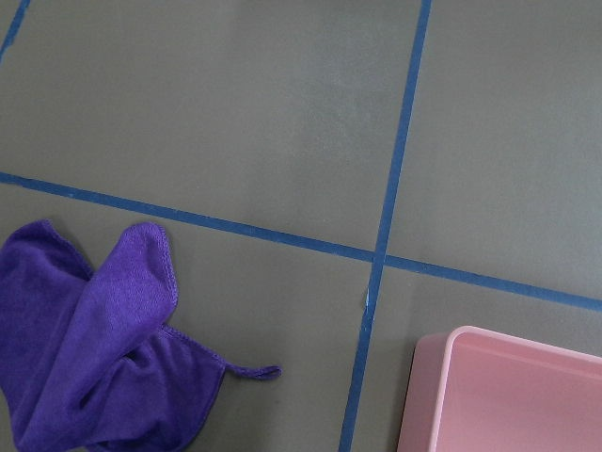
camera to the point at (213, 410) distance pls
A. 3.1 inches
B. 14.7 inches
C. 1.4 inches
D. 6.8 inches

B

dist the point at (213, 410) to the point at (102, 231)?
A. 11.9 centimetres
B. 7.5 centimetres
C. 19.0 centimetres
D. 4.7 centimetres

C

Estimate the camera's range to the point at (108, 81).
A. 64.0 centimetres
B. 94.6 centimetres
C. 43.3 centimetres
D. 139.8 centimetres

C

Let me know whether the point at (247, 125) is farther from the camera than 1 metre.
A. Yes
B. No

B

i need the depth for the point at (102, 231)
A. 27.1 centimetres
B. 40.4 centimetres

B

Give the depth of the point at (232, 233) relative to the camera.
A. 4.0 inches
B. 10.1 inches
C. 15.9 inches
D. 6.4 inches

C

